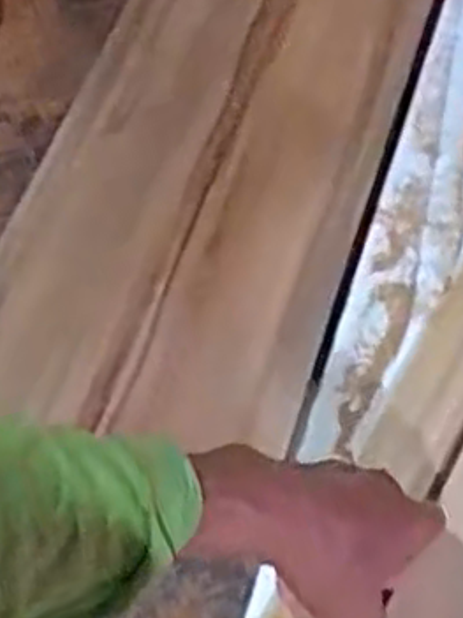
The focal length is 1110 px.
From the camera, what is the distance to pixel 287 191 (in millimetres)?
1763

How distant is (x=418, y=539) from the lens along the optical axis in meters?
0.584

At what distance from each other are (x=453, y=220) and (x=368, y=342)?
0.367ft

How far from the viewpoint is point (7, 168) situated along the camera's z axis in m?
1.941

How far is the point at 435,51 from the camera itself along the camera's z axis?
0.840 metres

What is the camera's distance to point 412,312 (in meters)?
0.737

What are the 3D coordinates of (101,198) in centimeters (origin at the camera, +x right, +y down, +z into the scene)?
(-20.2, -17.4, 174.7)

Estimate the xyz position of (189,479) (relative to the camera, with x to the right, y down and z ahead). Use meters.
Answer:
(-0.017, 0.071, 0.472)

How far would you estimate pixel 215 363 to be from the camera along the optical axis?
1744 millimetres

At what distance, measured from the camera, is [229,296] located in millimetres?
1749

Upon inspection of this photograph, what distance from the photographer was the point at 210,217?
70.03 inches

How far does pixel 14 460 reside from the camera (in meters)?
0.421

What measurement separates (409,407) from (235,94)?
1186 millimetres

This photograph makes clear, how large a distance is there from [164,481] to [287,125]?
136.9cm

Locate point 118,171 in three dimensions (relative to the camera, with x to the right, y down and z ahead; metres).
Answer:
(-0.176, -0.218, 1.759)

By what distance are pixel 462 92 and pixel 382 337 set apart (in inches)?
8.32

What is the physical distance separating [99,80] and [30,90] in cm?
31.5
